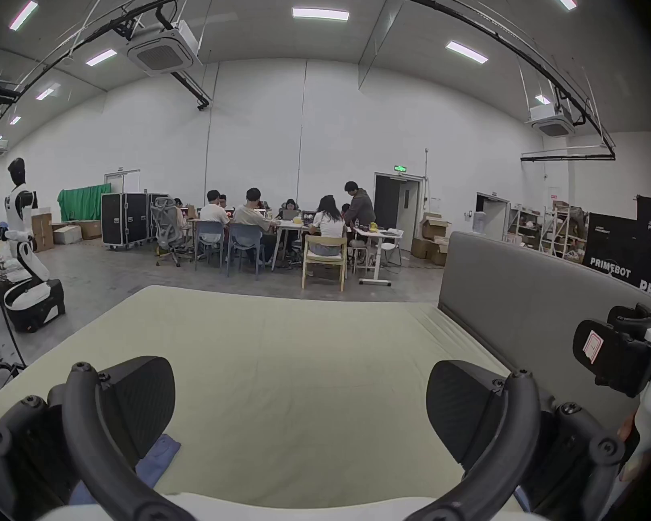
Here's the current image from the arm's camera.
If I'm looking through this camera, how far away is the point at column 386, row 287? Approx. 3.368 m.
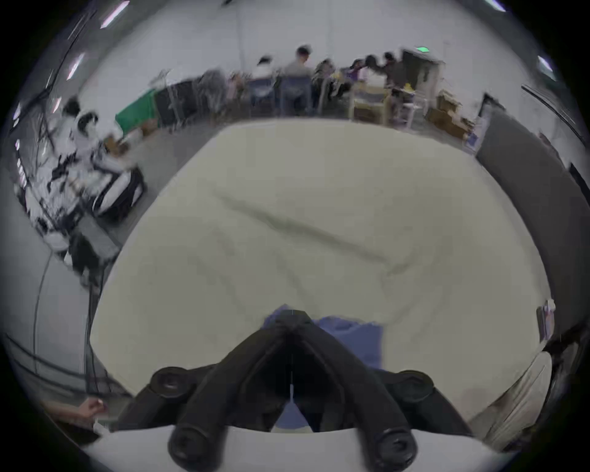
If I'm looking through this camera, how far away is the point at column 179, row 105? Approx. 2.890 m.
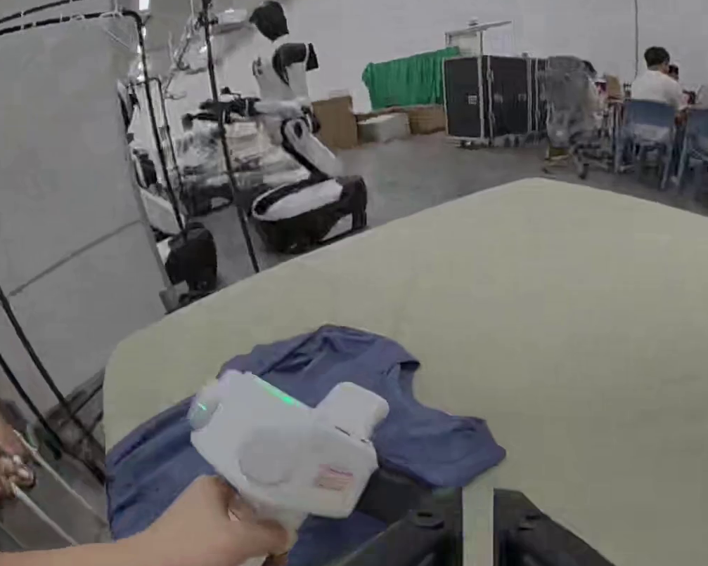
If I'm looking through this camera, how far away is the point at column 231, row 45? Approx. 8.144 m.
